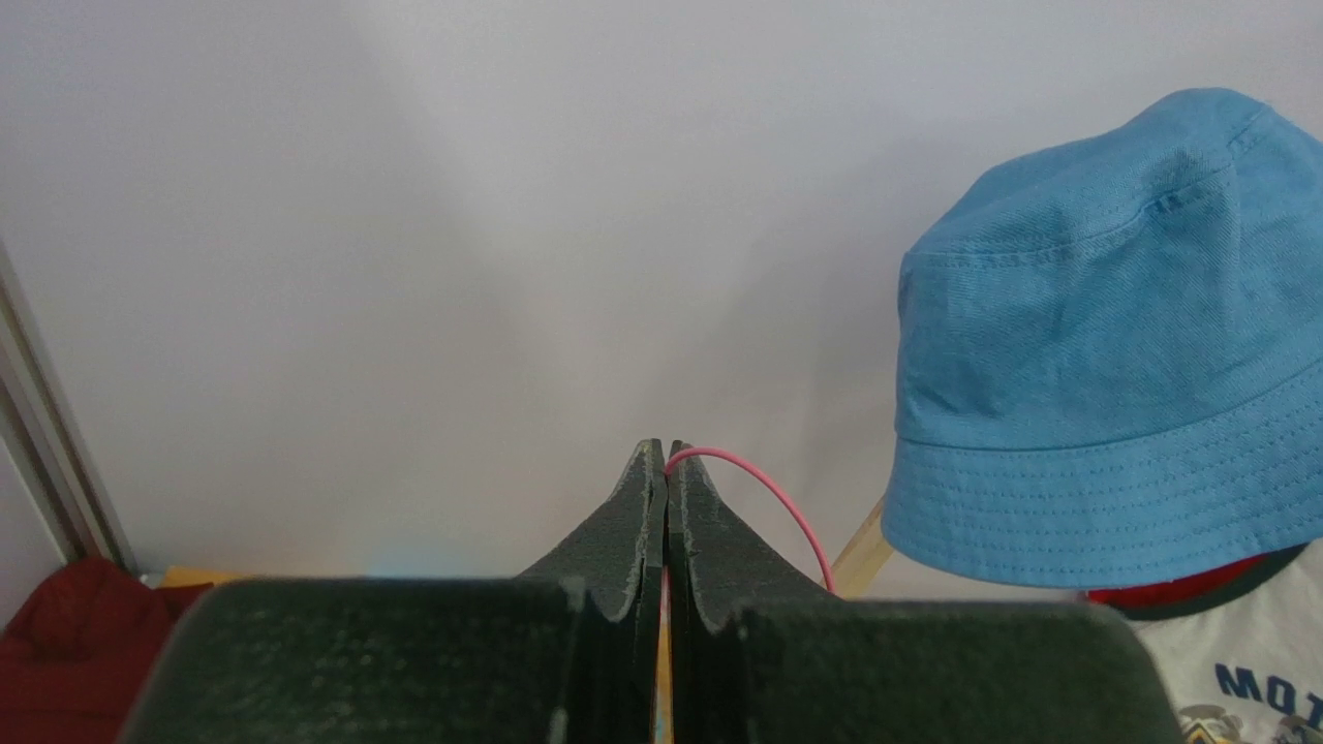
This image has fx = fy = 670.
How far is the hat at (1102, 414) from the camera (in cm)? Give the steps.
True size ≈ 16.9 cm
Endpoints: (1102, 134), (1102, 587)
Size in pixels = 587 - 134 = 453 px
Depth = focal length × true size / size in pixels = 670 × 16.9 / 453 = 25.0 cm
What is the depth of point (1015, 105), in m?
0.387
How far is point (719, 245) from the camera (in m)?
0.432
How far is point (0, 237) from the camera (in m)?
0.411
